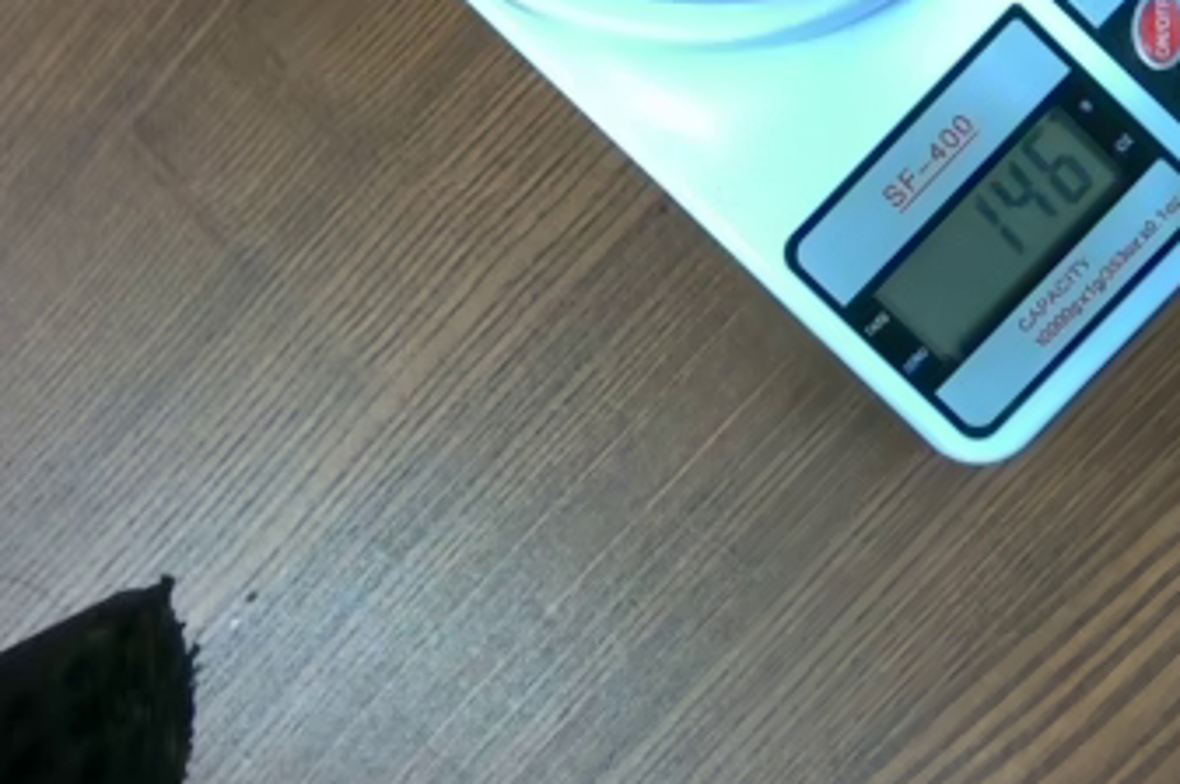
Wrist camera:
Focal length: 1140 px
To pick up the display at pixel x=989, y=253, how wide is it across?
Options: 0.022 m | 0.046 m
0.022 m
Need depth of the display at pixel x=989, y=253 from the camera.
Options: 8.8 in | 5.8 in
8.8 in
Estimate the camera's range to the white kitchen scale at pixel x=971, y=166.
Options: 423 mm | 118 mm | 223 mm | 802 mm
223 mm
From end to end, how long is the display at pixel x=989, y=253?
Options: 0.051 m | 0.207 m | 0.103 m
0.051 m
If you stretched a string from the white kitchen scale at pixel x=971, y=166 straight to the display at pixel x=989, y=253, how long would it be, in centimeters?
1.7 cm.
